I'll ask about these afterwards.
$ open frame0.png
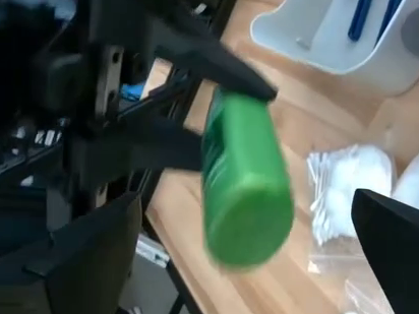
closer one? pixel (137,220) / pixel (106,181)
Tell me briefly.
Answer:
Pixel (137,220), it seems.
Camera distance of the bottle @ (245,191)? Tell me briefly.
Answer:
About 87 millimetres from the camera.
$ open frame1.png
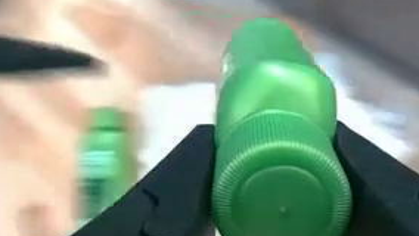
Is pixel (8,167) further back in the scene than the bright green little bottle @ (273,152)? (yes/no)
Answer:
Yes.
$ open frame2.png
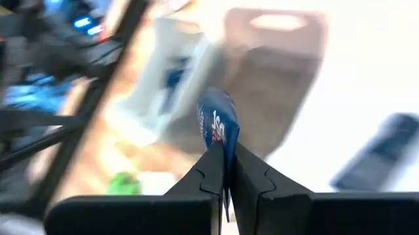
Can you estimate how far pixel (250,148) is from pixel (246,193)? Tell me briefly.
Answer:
About 228 millimetres, straight-line.
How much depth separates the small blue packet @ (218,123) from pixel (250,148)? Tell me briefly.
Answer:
190 millimetres more distance.
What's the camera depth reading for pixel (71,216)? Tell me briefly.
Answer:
About 35 millimetres.
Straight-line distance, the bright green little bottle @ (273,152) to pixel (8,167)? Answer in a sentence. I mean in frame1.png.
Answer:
My estimate is 424 millimetres.
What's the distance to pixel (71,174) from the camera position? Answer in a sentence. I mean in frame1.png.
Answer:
That's 407 millimetres.
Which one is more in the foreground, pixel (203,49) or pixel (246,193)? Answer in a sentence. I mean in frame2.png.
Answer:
Pretty sure it's pixel (246,193).
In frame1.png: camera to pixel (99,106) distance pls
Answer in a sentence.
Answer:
Pixel (99,106) sits about 381 millimetres away.
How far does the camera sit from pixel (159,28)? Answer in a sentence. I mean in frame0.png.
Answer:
The camera is 130 millimetres from pixel (159,28).
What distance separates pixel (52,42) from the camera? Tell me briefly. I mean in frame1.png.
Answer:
Maybe 442 millimetres.
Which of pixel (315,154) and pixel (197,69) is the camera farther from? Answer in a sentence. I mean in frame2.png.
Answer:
Pixel (197,69) is farther.
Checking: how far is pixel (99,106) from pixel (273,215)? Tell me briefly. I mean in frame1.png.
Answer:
Roughly 316 millimetres.
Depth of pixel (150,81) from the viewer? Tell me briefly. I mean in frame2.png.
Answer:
402 millimetres from the camera.
